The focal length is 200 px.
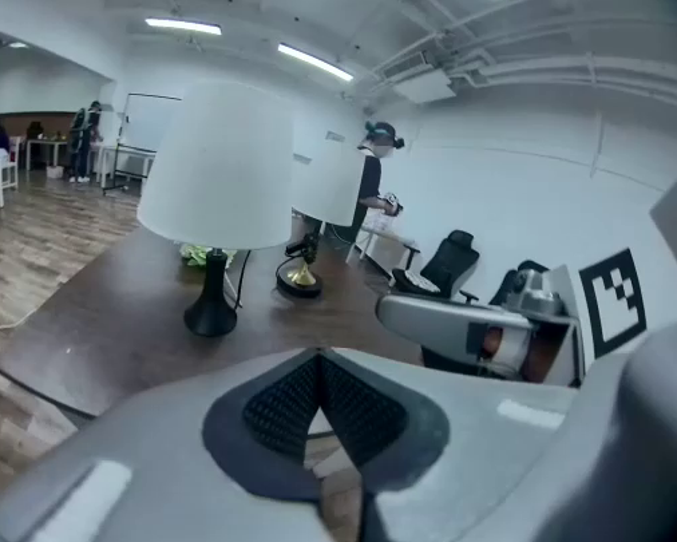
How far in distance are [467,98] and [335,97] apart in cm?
251.6

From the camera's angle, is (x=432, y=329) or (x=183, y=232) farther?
(x=183, y=232)

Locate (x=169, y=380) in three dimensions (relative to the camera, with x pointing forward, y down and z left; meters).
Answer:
(0.199, 0.153, 0.216)

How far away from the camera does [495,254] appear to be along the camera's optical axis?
1727mm

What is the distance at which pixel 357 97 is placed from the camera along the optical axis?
3.155 meters

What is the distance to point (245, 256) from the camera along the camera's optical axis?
574 millimetres

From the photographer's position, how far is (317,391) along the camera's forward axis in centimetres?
10.5

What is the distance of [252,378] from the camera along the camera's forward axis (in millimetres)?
77

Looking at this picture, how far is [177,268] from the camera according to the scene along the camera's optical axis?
0.390m

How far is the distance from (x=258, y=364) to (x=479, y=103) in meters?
3.200

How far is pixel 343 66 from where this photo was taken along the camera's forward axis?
2404mm

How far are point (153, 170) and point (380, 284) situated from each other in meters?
2.758

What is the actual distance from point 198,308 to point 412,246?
219.9cm

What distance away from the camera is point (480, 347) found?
0.337 ft

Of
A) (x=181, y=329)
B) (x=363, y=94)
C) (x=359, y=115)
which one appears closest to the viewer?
(x=181, y=329)

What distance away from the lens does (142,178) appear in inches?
88.40

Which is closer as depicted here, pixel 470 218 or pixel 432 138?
pixel 470 218

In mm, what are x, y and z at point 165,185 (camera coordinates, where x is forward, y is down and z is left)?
(149, -84, 174)

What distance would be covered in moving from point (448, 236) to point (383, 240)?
1.232 meters

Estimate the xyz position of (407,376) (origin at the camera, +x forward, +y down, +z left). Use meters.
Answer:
(0.082, 0.045, -0.030)

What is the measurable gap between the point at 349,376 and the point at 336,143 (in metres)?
0.423

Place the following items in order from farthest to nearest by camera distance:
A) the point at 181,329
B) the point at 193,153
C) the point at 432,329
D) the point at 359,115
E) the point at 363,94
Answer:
the point at 359,115
the point at 363,94
the point at 181,329
the point at 193,153
the point at 432,329

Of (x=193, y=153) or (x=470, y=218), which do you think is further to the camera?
(x=470, y=218)
